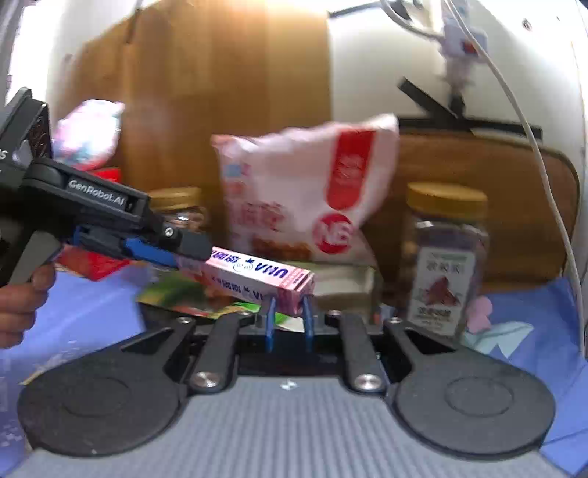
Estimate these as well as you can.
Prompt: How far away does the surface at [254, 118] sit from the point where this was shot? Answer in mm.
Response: 346 mm.

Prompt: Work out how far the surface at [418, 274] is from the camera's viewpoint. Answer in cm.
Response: 21.5 cm.

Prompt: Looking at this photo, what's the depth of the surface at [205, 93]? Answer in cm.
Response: 35.8 cm.

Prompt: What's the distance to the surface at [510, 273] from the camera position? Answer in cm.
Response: 25.6 cm.

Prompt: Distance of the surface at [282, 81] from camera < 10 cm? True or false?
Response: False.

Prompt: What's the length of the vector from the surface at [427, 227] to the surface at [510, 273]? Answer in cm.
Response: 17.2 cm.

